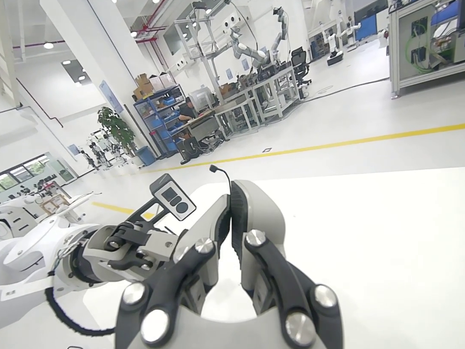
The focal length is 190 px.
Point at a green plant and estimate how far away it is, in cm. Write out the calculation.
Position in the image: (111, 123)
Edges: (98, 111), (132, 141)
Span in pixels = √((132 - 98)² + (141 - 111)²) = 45 px
True span ≈ 106.9 cm
Distance = focal length × true span / span in pixels = 190 × 106.9 / 45 = 451.4 cm
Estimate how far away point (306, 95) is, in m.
4.21
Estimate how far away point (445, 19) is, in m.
2.03
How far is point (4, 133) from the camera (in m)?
5.24
